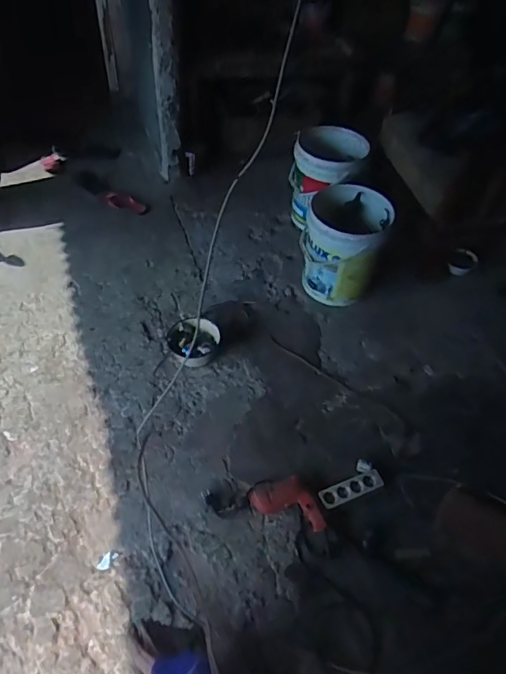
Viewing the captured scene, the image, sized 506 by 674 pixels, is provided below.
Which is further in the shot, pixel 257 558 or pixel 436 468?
pixel 436 468

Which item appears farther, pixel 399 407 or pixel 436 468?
pixel 399 407

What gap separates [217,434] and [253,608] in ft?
1.661

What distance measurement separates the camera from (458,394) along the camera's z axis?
1.677 m

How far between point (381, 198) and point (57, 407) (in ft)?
4.333

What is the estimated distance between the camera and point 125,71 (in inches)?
100.91

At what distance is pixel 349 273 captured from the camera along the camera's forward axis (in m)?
1.774

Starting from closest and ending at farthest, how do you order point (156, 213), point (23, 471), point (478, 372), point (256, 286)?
point (23, 471)
point (478, 372)
point (256, 286)
point (156, 213)

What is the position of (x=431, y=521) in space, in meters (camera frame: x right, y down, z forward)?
(0.512, 0.531, 1.418)

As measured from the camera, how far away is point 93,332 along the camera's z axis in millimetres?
1796

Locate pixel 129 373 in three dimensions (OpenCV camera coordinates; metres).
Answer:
(-0.424, 0.125, 1.696)

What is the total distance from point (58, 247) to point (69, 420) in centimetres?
83.5

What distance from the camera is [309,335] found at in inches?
71.89

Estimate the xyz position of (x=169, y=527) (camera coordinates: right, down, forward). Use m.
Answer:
(-0.235, 0.539, 1.392)

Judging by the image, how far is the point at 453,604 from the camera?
1319 mm

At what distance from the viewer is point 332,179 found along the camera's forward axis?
195.7cm

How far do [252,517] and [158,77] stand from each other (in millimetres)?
1751

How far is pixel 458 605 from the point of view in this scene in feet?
4.331

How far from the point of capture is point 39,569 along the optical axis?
1294mm

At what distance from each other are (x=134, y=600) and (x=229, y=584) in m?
0.247

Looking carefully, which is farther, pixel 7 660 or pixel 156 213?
pixel 156 213

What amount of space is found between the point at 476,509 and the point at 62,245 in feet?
5.958

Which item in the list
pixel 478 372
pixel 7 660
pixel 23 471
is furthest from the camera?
pixel 478 372
